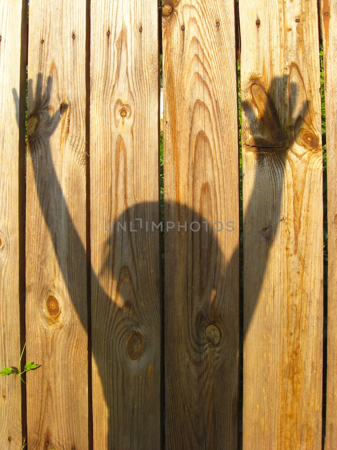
how big is the knot in wood located at (135, 345) lengthwise
Measure in metres.
about 0.052 m
What depth would a depth sensor at the camera report for the knot in wood located at (135, 345), in metres?
about 0.597 m
To pick up the knot in wood located at (135, 345), how wide is it across, in metres?
about 0.030 m
